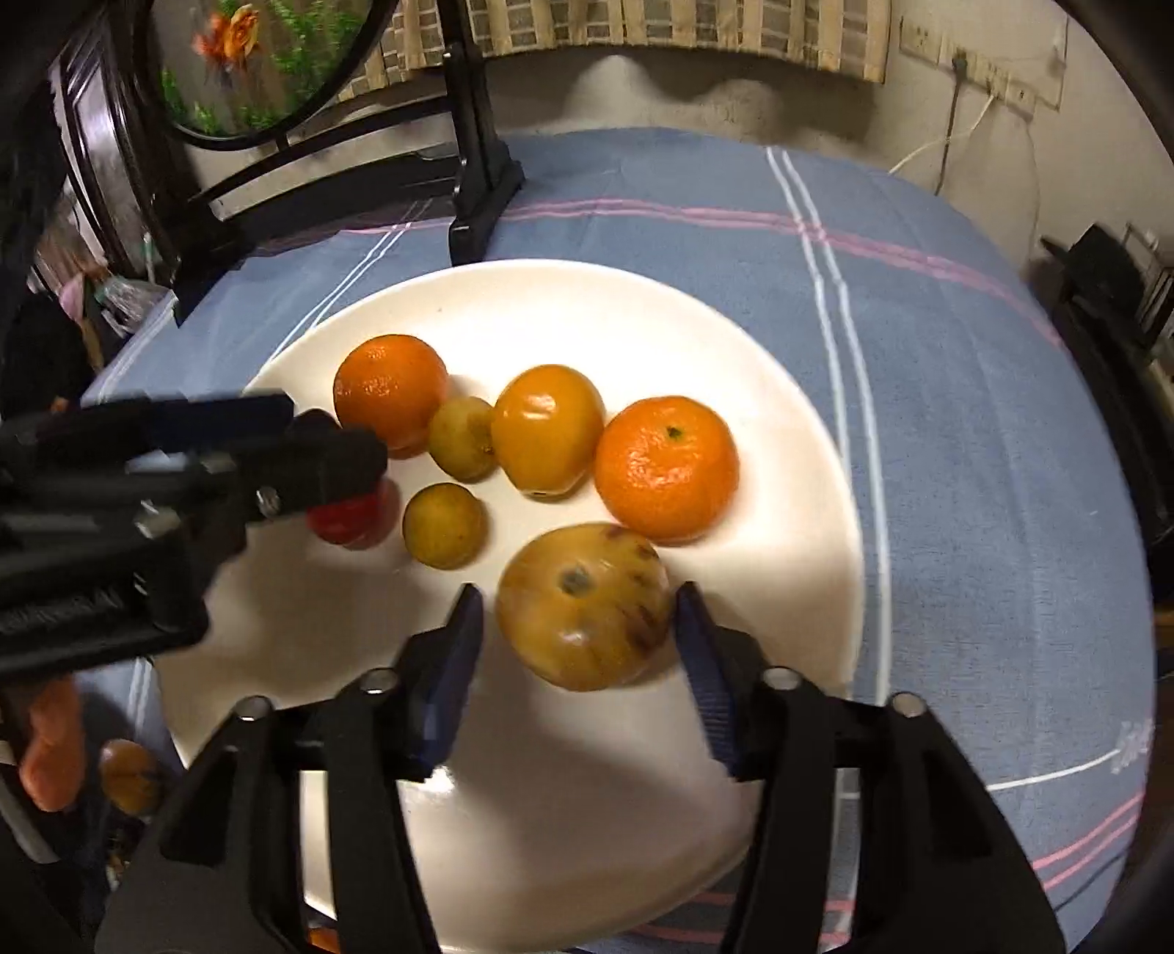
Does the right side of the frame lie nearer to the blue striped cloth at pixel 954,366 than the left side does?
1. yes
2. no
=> 1.
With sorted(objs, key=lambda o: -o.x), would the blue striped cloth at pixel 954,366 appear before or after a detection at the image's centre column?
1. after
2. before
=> 2.
